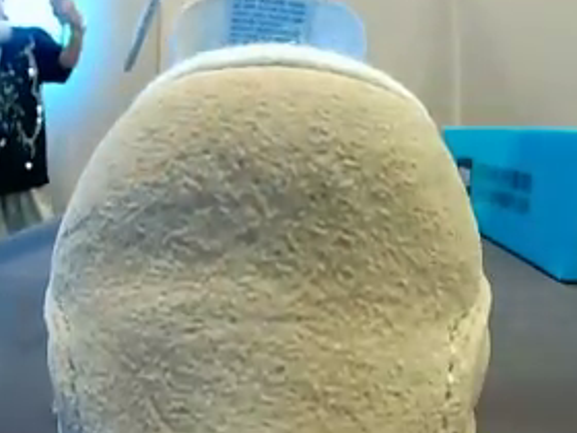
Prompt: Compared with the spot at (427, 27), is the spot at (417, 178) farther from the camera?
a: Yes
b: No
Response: b

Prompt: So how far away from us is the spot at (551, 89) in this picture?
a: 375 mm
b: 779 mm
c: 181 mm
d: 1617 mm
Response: d

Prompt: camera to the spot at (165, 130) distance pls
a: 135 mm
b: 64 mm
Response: b

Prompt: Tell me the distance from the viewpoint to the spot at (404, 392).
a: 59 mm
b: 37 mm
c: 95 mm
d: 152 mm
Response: a

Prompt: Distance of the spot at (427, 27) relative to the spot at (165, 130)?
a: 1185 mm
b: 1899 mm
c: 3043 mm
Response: b

